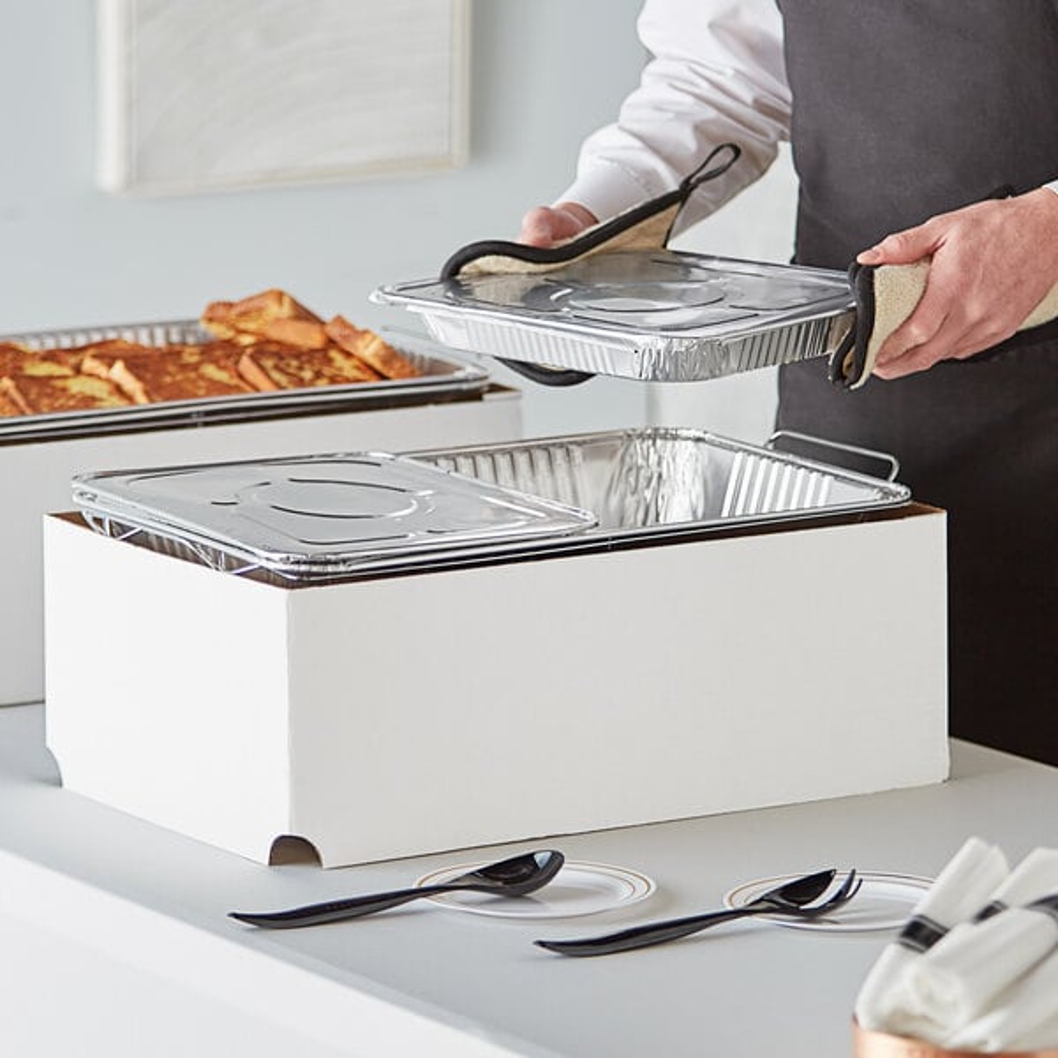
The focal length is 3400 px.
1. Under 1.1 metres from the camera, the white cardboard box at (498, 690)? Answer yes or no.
No.
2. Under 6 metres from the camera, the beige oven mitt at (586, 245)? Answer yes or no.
Yes.
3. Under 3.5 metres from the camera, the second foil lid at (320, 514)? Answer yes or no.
Yes.
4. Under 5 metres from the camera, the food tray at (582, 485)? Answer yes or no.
Yes.
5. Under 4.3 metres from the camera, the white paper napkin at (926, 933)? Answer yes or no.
Yes.
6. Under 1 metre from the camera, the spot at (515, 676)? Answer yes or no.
No.
